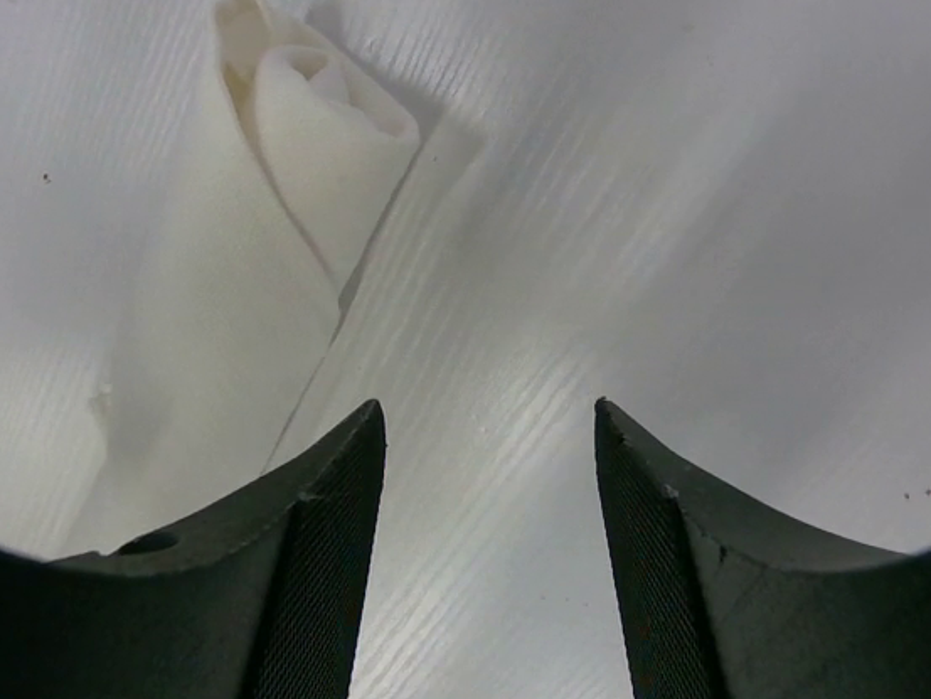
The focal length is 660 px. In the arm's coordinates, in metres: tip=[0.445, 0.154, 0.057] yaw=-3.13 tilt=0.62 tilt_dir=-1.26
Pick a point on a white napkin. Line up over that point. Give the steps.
White napkin: pixel (302, 147)
Spot straight below the gripper: (521, 334)
Offset right in the picture ≈ -0.047 m
Offset up in the picture ≈ 0.054 m
Picture right, in the arm's axes = (cos(yaw), sin(yaw)) = (cos(-3.13), sin(-3.13)) = (-1.000, -0.012)
Picture up, in the arm's axes = (-sin(yaw), cos(yaw)) = (0.012, -1.000)
Move = offset right * picture right + offset up * picture up = -0.047 * (-1.000, -0.012) + 0.054 * (0.012, -1.000) = (0.048, -0.053) m
Target = tip + move = (0.445, 0.154) + (0.048, -0.053) = (0.493, 0.101) m
Distance to move = sqrt(0.048^2 + (-0.053)^2) = 0.072 m
Lined up already (within 0.02 m)? 0.072 >= 0.02, so no
